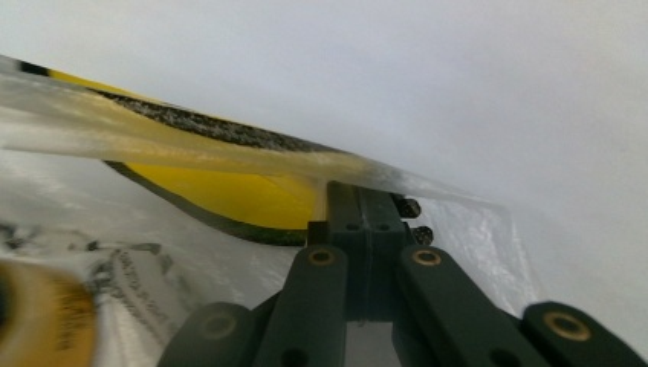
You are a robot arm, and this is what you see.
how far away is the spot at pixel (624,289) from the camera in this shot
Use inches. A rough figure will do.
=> 4in.
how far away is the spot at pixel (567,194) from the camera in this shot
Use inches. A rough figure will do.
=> 4in.
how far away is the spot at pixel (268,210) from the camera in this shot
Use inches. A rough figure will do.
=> 5in.
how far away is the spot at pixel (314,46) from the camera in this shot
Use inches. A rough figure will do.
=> 6in.
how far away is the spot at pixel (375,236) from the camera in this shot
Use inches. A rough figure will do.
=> 3in.
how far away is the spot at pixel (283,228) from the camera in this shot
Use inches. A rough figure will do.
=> 5in.
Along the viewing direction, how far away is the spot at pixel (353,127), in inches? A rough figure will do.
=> 5in.
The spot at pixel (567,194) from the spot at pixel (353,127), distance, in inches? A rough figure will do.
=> 3in.
